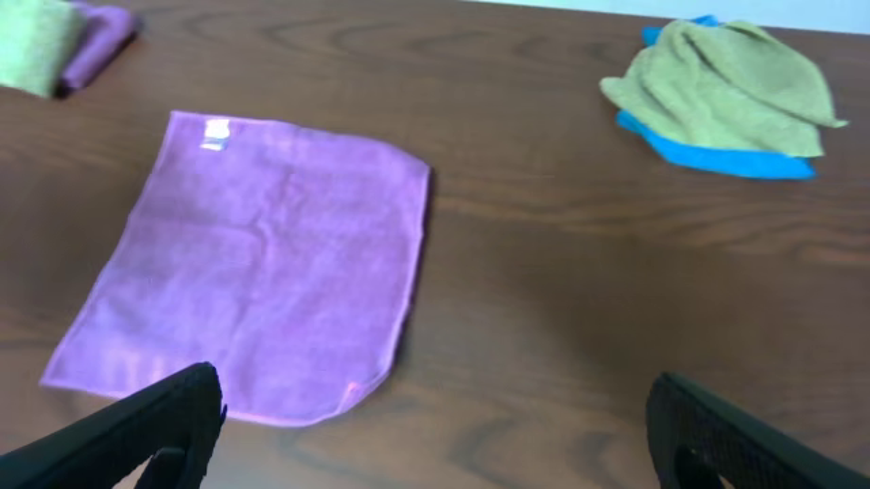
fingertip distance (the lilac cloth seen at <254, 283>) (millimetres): 346
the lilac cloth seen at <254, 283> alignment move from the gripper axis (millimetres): left 163 and down 130
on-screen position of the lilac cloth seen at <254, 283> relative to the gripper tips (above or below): above
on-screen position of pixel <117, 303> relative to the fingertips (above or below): above
